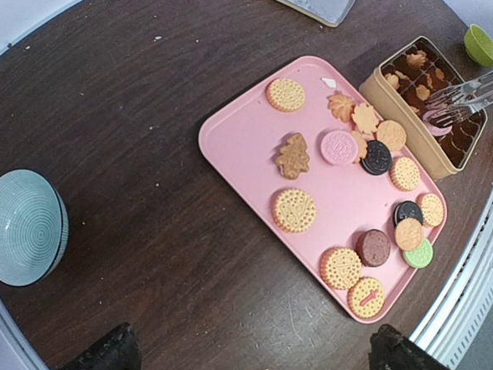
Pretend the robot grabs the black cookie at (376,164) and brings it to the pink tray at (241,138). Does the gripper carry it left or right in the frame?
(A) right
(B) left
B

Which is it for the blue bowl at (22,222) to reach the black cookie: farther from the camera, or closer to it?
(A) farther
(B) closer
A

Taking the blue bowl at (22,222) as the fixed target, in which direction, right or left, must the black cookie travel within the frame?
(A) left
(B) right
A

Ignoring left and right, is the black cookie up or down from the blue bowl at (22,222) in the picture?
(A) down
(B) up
B

